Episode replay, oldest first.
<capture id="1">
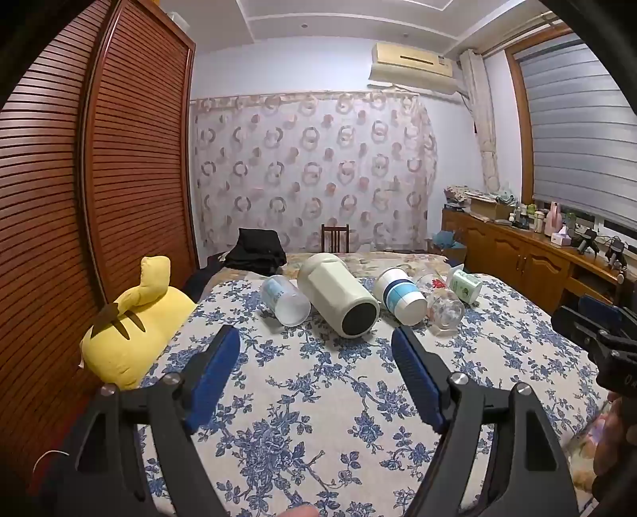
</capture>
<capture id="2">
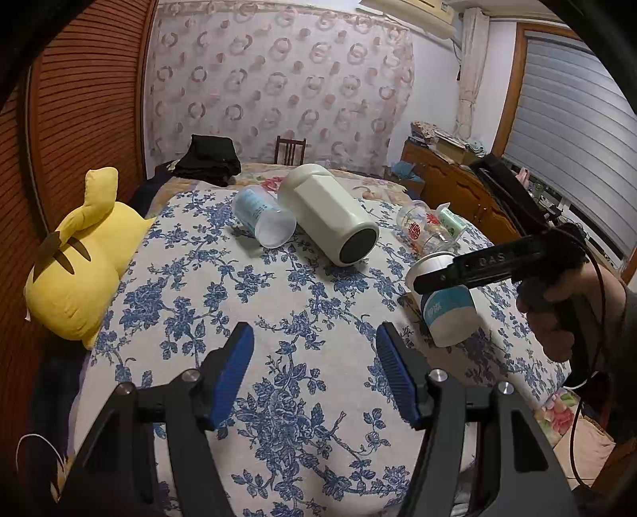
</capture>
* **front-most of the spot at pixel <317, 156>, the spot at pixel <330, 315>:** The spot at pixel <330, 315>
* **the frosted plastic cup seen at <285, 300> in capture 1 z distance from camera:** 1 foot
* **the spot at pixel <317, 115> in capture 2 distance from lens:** 6 feet
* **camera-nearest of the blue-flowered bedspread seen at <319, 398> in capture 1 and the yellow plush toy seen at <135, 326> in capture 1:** The blue-flowered bedspread
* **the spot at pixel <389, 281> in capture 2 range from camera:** 1 foot
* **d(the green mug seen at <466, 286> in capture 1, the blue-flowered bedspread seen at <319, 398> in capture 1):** 1 foot
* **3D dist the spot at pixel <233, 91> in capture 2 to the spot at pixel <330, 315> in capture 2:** 7 feet
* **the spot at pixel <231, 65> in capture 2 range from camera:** 4 feet
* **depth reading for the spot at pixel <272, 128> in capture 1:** 6 feet
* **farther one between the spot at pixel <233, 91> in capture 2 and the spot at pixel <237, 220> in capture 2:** The spot at pixel <233, 91> in capture 2
